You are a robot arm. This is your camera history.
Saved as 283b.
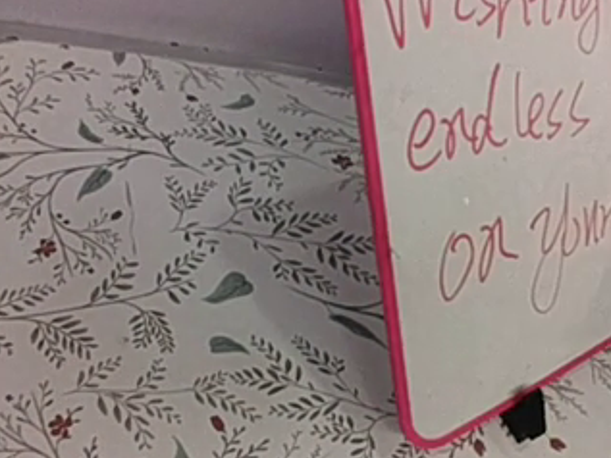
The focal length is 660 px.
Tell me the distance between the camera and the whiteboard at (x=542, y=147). 34.2 centimetres
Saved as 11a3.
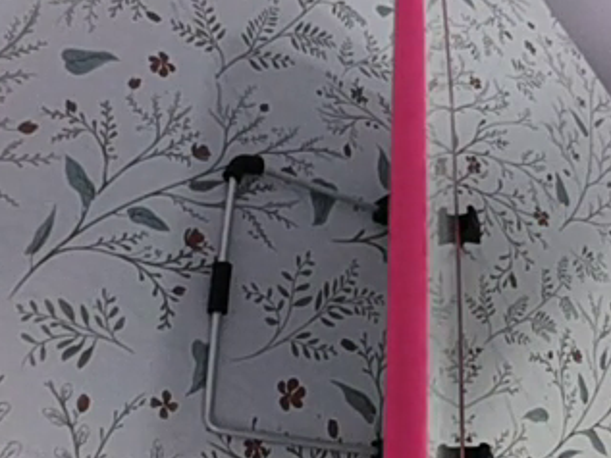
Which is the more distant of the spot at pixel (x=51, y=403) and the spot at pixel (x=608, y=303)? The spot at pixel (x=608, y=303)
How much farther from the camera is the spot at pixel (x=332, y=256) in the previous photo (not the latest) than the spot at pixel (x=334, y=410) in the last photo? 9.4 centimetres
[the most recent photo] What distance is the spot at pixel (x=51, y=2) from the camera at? 34.9 centimetres
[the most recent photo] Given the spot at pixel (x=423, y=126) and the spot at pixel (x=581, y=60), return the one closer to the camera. The spot at pixel (x=423, y=126)
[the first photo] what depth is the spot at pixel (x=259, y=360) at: 37.3 centimetres
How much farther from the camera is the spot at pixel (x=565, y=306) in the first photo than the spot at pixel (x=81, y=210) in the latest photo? 6.7 centimetres
